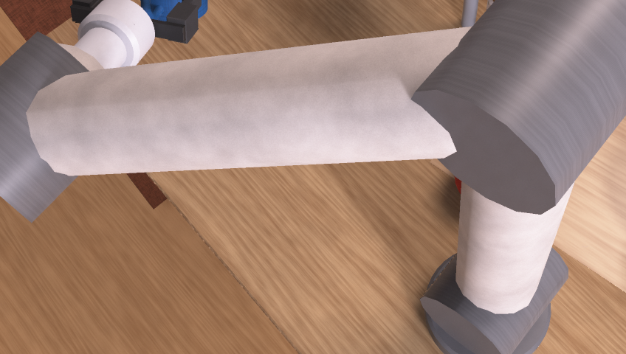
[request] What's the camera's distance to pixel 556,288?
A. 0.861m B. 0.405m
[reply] A. 0.861m
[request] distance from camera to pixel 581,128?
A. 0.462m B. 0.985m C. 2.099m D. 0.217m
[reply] A. 0.462m
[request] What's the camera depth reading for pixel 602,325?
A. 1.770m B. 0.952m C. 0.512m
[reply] B. 0.952m
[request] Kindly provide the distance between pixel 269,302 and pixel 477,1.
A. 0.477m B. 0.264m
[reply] A. 0.477m
